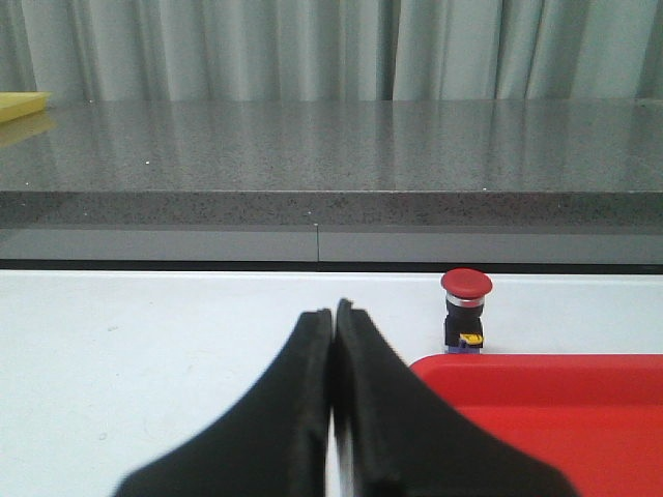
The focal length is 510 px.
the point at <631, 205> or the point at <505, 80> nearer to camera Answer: the point at <631, 205>
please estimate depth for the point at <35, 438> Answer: 35.5 cm
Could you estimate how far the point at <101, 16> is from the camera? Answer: 100.7 cm
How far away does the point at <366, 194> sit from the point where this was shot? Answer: 53.6 cm
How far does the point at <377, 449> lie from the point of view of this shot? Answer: 6.6 cm
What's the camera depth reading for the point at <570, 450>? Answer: 33.2 cm
